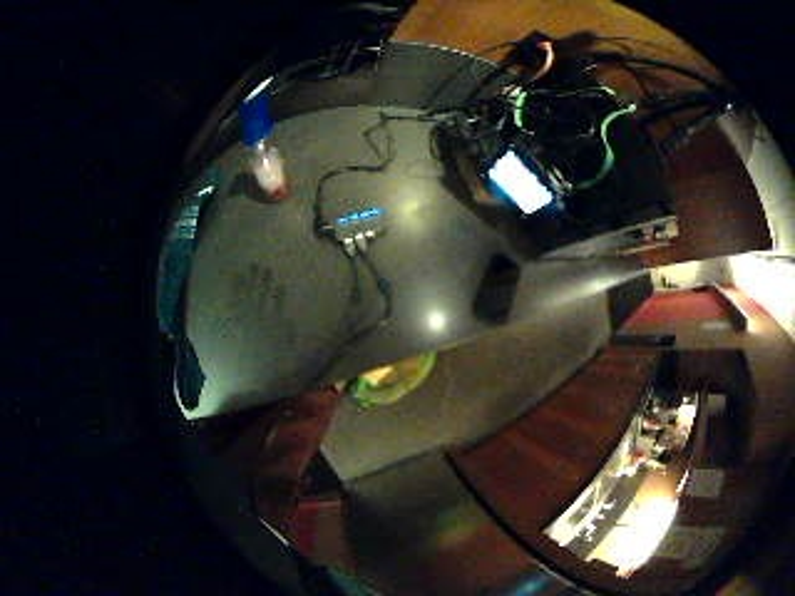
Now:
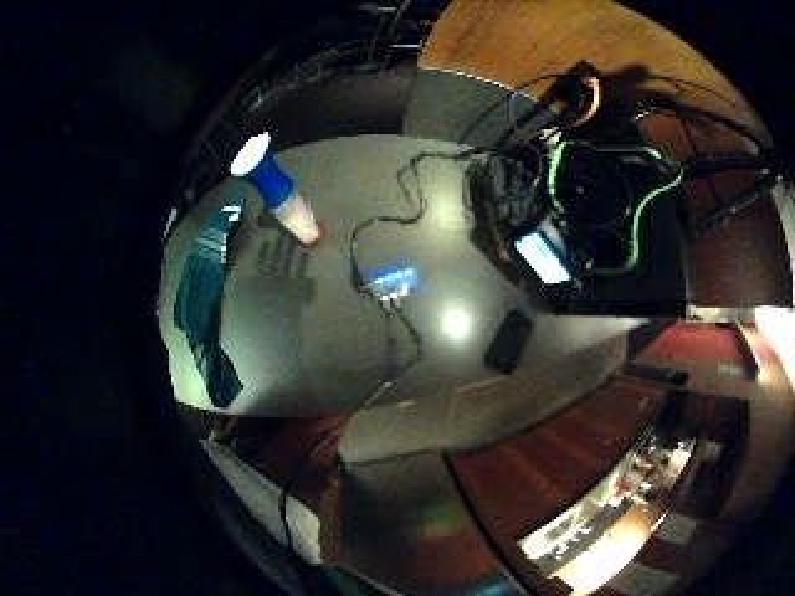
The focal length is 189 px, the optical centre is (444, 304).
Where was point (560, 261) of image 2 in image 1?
[538, 180]
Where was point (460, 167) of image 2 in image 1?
[427, 127]
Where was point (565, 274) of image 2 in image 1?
[545, 195]
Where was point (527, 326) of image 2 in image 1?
[514, 269]
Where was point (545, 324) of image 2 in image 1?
[531, 268]
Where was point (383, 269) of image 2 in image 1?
[348, 212]
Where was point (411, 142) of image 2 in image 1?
[378, 110]
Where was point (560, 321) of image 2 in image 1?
[545, 267]
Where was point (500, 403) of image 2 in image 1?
[495, 389]
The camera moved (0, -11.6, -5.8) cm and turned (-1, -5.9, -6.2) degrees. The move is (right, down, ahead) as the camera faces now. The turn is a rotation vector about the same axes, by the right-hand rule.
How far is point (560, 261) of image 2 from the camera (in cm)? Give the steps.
Match in image 1: (538, 180)
Lens distortion: too large to triangulate
Depth by eye ≈ 27.5 cm
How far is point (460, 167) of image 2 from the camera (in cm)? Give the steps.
Match in image 1: (427, 127)
Lens distortion: too large to triangulate
Depth by eye ≈ 41.6 cm
